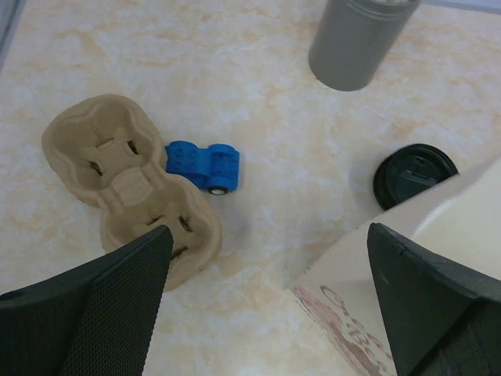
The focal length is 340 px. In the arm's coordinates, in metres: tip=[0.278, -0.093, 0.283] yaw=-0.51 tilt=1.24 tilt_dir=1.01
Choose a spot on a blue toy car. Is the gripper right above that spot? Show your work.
Blue toy car: pixel (207, 166)
Spot straight below the gripper: (240, 286)
Error right in the image ≈ -0.046 m
Error up in the image ≈ 0.135 m
Image right, in the arm's axes = (cos(yaw), sin(yaw)) = (cos(-0.51), sin(-0.51)) = (0.873, -0.488)
Image up, in the arm's axes = (-sin(yaw), cos(yaw)) = (0.488, 0.873)
Move = error right × image right + error up × image up = -0.046 × (0.873, -0.488) + 0.135 × (0.488, 0.873) = (0.026, 0.140) m
Target = tip + move = (0.278, -0.093) + (0.026, 0.140) = (0.304, 0.047) m
Length of the move = √(0.026² + 0.140²) = 0.142 m
Lined up (within 0.02 m)? 0.142 ≥ 0.02, so no
